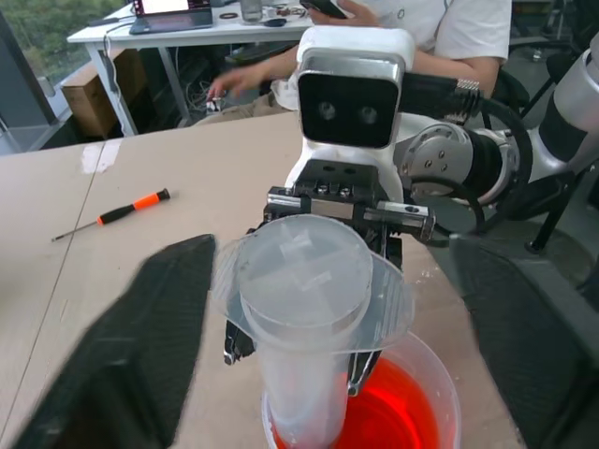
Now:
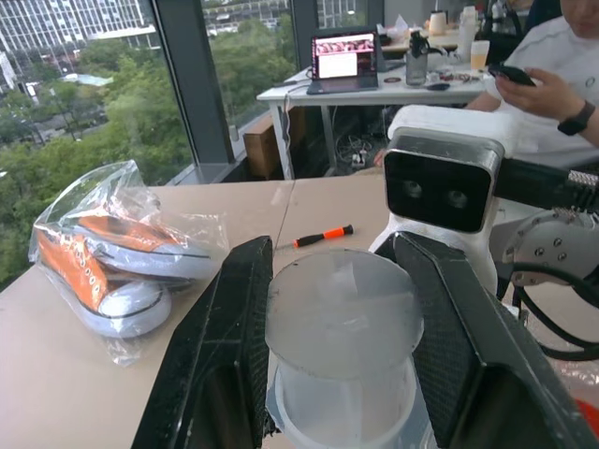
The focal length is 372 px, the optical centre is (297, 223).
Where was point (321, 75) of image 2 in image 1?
[146, 10]
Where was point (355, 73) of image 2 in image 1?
[186, 8]
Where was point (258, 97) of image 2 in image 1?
[70, 39]
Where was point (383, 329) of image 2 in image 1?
moved
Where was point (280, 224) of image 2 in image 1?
[83, 199]
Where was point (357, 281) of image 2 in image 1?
moved
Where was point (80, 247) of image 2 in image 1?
out of view
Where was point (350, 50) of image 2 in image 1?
out of view
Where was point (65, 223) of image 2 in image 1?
out of view
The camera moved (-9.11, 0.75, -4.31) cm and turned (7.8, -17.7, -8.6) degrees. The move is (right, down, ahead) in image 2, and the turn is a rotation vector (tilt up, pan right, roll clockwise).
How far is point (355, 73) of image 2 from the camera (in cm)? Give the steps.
Same point in image 1: (186, 8)
Lens distortion: small
Corrected for the turn = (186, 8) rotated by (-7.8, 17.7, 8.6) degrees = (333, 72)
Disparity in x = 333 − 355 = -22 px
Pixels from centre = 333 − 297 = 36 px
Depth = (focal length × move right − pixels from centre × move ahead) ÷ disparity = (372 × (-9.11) − 36 × (-4.31)) ÷ (-22) = (-3388.92 − (-155.16)) ÷ (-22) = -3233.76 ÷ (-22) = 147.0 cm
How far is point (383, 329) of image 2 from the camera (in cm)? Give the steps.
Same point in image 1: it moved, so can't triangulate
Estimated depth ≈ 8.6 cm
